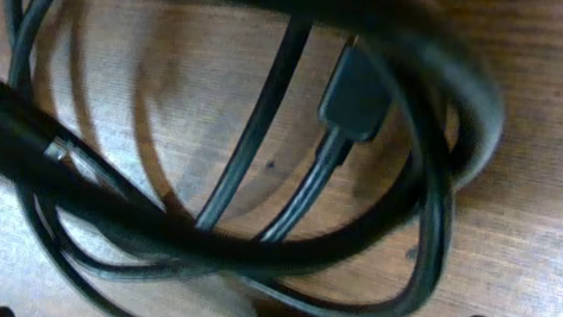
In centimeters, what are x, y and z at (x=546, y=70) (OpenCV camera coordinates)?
(5.9, -2.0, 10.6)

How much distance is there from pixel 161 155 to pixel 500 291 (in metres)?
0.112

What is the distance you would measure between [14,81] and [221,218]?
0.100 meters

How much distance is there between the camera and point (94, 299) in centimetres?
18.5

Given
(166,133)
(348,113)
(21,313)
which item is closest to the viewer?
(348,113)

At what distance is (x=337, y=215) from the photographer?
13.7cm

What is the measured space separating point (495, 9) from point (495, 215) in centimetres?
5.0

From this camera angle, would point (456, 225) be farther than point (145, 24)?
No

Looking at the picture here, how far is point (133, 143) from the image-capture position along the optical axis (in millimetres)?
162

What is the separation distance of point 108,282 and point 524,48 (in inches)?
6.83

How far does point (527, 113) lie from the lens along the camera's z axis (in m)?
0.110

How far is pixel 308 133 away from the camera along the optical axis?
134 mm

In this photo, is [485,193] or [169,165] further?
[169,165]

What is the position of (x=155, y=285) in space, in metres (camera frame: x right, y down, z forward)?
(-0.051, 0.051, 0.178)

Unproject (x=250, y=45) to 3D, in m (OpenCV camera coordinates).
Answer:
(-0.009, -0.033, 0.133)

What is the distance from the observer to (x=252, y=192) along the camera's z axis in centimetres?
14.7

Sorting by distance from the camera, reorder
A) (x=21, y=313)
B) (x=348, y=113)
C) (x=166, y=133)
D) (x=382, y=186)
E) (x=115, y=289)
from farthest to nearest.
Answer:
(x=21, y=313)
(x=115, y=289)
(x=166, y=133)
(x=382, y=186)
(x=348, y=113)

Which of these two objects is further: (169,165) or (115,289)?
(115,289)

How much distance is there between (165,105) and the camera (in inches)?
5.96

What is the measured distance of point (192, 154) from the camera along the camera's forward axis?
15.3 centimetres

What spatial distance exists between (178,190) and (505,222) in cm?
10.2

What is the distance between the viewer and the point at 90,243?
187 millimetres

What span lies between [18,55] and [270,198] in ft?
0.370
